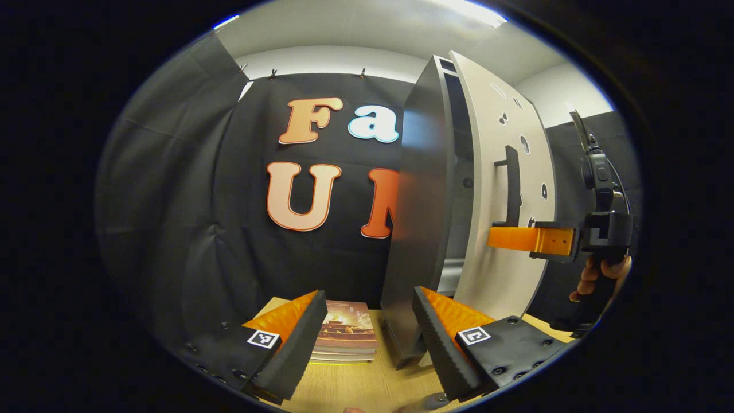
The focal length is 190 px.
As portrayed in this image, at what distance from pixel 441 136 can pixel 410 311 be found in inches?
16.33

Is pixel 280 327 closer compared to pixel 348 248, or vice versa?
pixel 280 327

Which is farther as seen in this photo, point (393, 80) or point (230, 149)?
point (393, 80)

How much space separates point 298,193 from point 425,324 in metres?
0.702

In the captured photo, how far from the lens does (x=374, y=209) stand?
0.705 metres

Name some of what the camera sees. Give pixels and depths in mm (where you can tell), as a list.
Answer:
- door (504, 189)
- wooden counter (355, 384)
- dark cabinet (418, 229): 387 mm

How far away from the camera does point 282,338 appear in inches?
2.69

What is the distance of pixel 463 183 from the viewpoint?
60.3 centimetres

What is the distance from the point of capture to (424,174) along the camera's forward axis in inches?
15.48

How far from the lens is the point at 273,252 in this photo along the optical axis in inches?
27.77

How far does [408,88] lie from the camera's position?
2.637 feet

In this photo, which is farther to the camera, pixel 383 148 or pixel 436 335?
pixel 383 148

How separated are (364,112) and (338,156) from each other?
29.9 cm

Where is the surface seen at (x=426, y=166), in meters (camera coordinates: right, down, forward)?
(0.136, -0.107, 0.382)

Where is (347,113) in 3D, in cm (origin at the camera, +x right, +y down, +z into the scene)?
(-8.0, -49.8, 73.5)

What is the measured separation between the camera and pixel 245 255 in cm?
69.0

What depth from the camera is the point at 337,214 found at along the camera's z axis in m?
0.705

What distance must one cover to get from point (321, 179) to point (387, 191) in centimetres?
26.5
